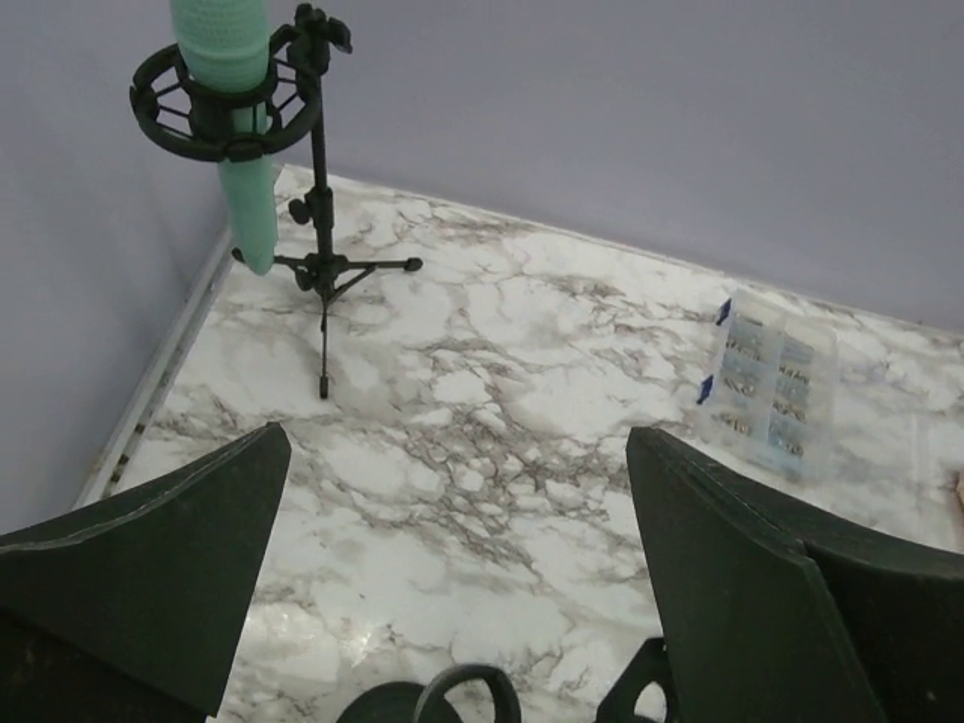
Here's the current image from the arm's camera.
required lateral move for the microphone at (222, 36) ... left
the microphone at (222, 36) along-axis distance ahead of gripper ... 22.0 centimeters
